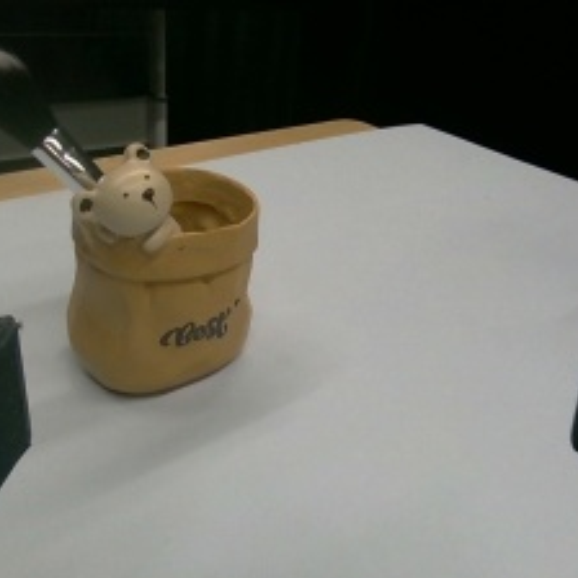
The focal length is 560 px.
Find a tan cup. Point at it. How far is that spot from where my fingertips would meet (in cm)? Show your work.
Where the fingertips would meet: at (293, 347), depth ≈ 11.4 cm
Tan cup: at (158, 310), depth ≈ 22.1 cm
Ahead = object depth − fingertip depth = 22.1 − 11.4 = 10.7 cm
Right of the fingertips ≈ -4.4 cm
Down from the fingertips ≈ -0.7 cm
Total distance = √(ahead² + right² + down²) = √(10.7² + (-4.4)² + (-0.7)²) = 11.6 cm
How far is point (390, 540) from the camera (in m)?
0.198
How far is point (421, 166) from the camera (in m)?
0.535
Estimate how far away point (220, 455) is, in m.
0.223
